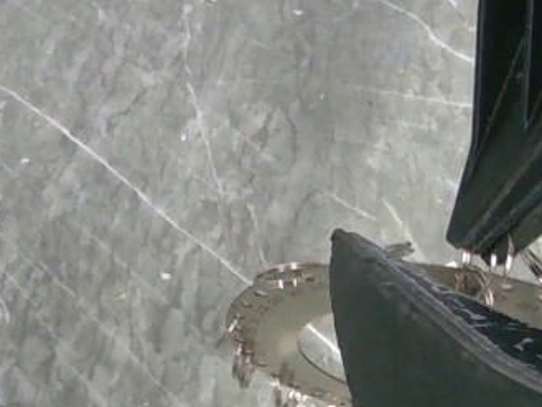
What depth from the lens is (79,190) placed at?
447 mm

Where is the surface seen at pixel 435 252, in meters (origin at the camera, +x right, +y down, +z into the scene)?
(0.090, 0.027, 0.426)

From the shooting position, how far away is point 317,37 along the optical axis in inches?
20.07

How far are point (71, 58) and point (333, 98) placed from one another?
191 mm

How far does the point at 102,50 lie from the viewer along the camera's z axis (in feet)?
1.67

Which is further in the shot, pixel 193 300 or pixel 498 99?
pixel 193 300

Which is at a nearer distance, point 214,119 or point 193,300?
point 193,300

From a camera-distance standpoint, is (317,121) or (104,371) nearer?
(104,371)

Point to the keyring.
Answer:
(294, 328)

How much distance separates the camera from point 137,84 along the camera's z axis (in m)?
0.49

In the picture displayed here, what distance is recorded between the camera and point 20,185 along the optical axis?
44.9 centimetres

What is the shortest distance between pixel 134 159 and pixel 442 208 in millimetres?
192

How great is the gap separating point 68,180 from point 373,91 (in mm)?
209

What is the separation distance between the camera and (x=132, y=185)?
449 mm

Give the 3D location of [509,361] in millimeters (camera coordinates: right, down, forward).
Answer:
(27, 18, 88)

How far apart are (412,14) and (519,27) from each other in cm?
32.8

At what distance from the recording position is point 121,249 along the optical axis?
16.79 inches

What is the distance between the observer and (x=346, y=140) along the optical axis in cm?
46.5
